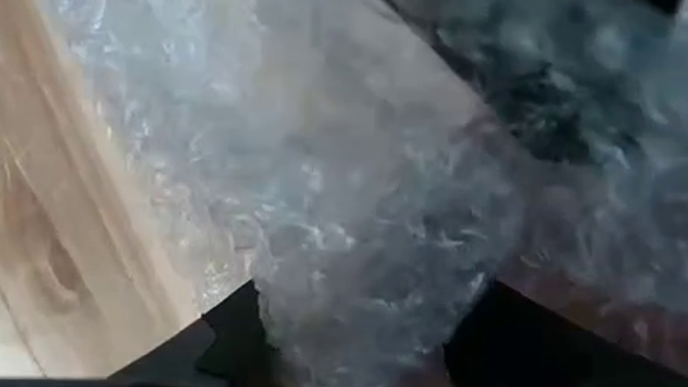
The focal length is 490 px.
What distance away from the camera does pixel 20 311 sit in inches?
6.89

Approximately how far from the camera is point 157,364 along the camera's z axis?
60 millimetres

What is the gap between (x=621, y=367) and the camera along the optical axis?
6.1cm

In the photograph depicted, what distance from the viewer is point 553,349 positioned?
66 mm

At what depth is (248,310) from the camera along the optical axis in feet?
0.256

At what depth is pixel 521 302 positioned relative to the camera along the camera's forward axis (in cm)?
8.2

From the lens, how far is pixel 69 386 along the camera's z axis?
3.4 centimetres

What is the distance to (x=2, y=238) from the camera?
0.170m

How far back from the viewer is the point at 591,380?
58 millimetres
